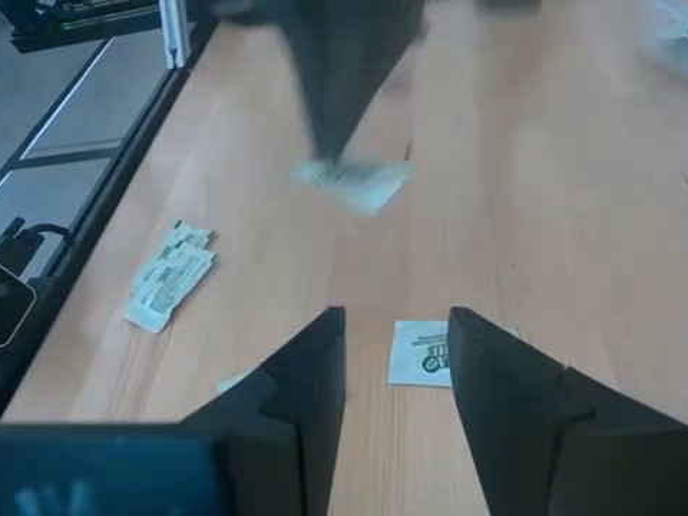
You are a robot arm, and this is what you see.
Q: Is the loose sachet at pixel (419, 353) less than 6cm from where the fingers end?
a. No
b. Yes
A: a
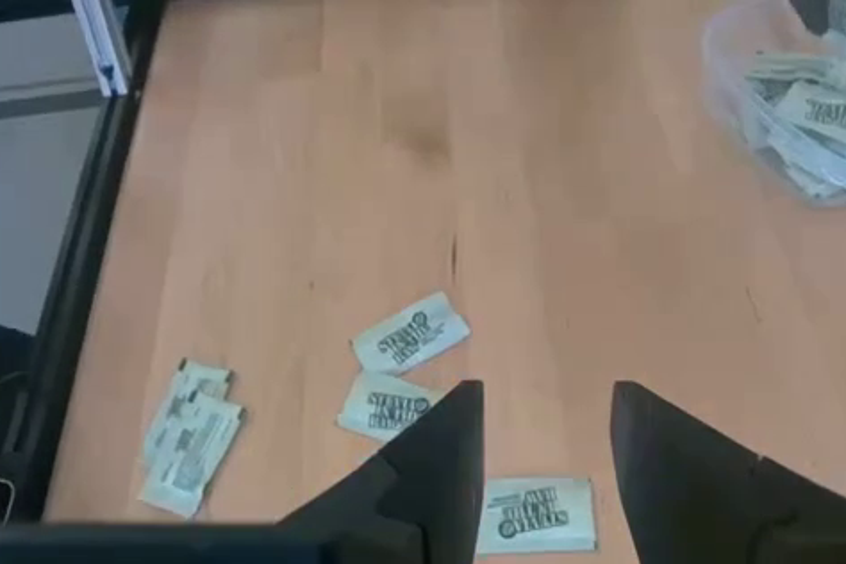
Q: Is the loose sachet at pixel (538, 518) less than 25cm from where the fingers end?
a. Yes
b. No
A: a
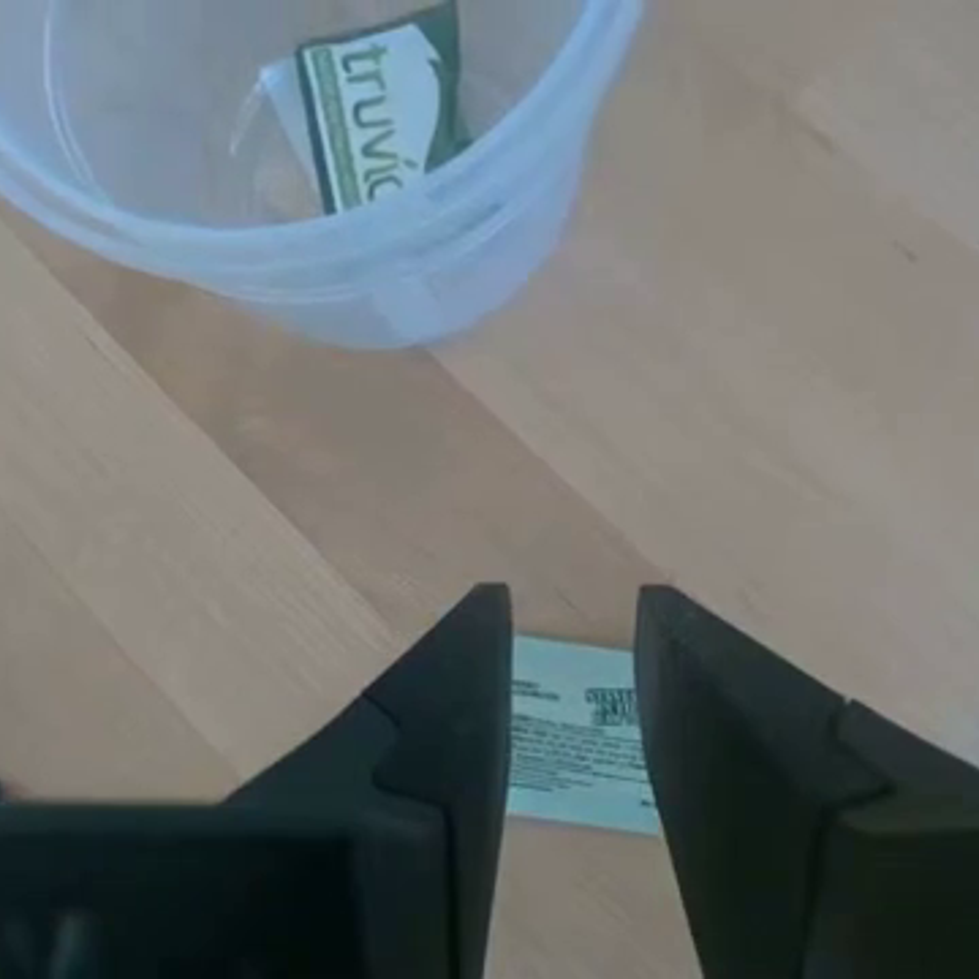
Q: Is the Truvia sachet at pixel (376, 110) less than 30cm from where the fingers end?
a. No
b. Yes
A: b
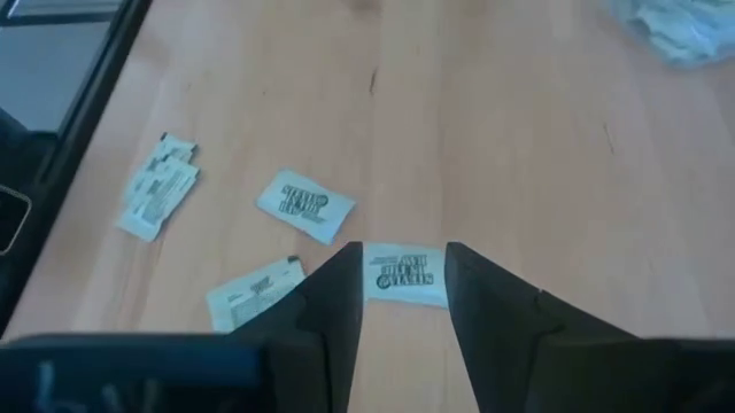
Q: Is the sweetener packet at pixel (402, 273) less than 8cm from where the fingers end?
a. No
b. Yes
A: a
